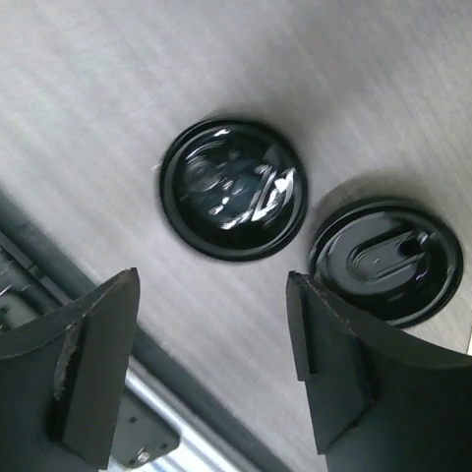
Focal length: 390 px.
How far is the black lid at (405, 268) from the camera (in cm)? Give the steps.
Actual span ≈ 8.6 cm
Edges: (331, 217), (449, 299)
Apparent span = sqrt((449 - 331)^2 + (299 - 217)^2) = 144 px
Distance = focal length * actual span / apparent span = 390 * 8.6 / 144 = 23.3 cm
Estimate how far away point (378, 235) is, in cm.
23.6
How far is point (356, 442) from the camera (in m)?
0.081
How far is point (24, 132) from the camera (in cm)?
23.8
